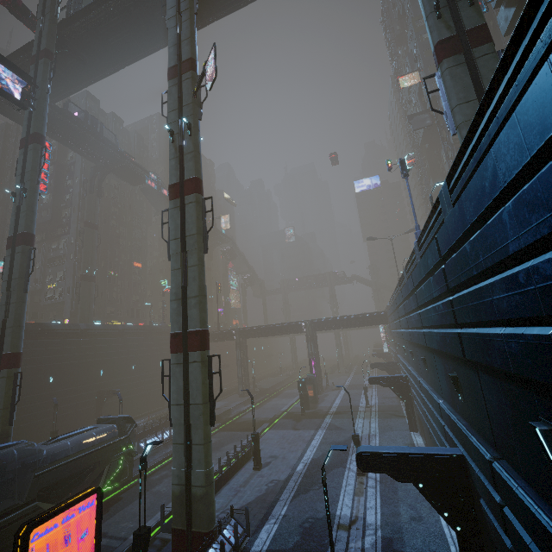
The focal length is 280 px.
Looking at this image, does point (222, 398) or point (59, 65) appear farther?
point (222, 398)

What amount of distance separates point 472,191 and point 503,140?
4.67 feet

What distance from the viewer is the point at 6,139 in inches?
2397

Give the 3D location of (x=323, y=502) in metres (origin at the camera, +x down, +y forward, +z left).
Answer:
(13.02, 15.87, -2.75)

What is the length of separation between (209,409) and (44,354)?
3050 cm

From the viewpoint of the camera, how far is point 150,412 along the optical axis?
44031 millimetres

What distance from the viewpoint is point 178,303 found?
1523cm

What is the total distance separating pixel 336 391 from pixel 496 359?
148 feet

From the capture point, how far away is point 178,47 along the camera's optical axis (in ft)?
62.1

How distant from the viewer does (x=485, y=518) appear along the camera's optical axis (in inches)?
322

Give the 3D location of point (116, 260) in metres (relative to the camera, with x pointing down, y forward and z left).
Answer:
(-3.05, 55.81, 32.35)

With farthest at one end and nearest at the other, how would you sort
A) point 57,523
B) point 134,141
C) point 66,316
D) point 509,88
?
point 134,141 → point 66,316 → point 57,523 → point 509,88

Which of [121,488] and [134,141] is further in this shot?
[134,141]

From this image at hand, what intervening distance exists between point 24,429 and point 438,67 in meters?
46.6

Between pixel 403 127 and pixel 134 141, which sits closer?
pixel 134 141

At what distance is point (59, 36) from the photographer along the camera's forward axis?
27.6 metres

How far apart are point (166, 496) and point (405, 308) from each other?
72.0 ft

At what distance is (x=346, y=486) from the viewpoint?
17.3 metres

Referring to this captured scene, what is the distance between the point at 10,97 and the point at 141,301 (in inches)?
1723

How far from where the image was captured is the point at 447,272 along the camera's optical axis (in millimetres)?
7691

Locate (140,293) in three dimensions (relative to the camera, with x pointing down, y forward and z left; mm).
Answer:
(3864, 60312, 29685)

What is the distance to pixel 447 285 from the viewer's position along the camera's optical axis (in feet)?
26.2

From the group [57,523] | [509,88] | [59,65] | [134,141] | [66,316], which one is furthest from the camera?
[134,141]
